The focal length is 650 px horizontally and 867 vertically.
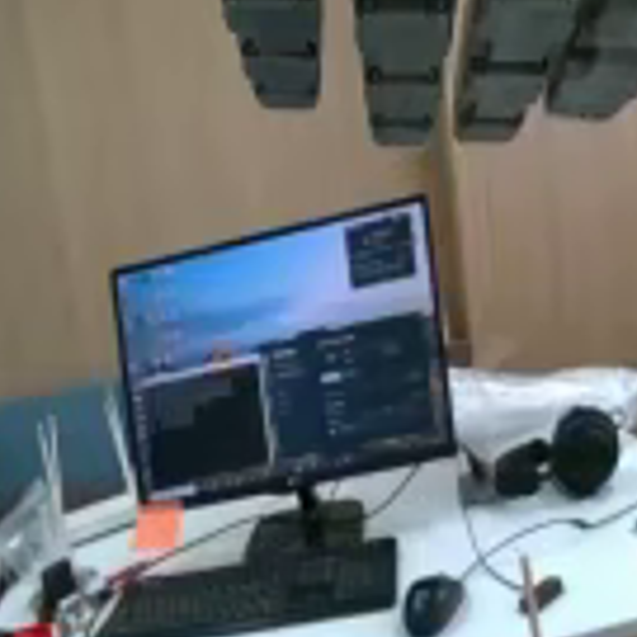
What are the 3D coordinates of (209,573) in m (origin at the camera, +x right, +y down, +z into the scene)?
(-0.174, 0.310, 1.030)

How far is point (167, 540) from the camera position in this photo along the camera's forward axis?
1.063 meters

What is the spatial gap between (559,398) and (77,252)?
7.334ft

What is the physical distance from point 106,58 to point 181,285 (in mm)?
1904

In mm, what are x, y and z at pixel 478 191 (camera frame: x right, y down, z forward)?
(630, -373, 2539)

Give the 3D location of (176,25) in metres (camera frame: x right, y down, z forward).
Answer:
(-0.569, -0.887, 2.742)

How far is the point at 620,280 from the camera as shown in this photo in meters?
2.564

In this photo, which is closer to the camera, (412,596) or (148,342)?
(412,596)

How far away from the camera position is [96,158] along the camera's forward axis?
2781mm

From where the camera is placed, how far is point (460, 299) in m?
2.607

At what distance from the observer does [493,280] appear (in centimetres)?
255.3

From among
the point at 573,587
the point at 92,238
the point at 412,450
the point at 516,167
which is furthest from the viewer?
the point at 92,238

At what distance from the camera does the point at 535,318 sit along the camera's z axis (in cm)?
256.4

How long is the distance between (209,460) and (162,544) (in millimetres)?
129

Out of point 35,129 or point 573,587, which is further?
point 35,129

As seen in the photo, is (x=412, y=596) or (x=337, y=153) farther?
(x=337, y=153)

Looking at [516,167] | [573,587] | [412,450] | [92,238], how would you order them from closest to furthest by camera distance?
[573,587]
[412,450]
[516,167]
[92,238]

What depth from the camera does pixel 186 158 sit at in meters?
2.775

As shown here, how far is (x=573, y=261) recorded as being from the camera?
255.6 cm

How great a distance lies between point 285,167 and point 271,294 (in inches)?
68.37

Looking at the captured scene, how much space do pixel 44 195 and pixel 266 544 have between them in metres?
2.115

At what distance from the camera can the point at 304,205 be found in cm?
278.1

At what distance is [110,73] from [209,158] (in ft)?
1.533
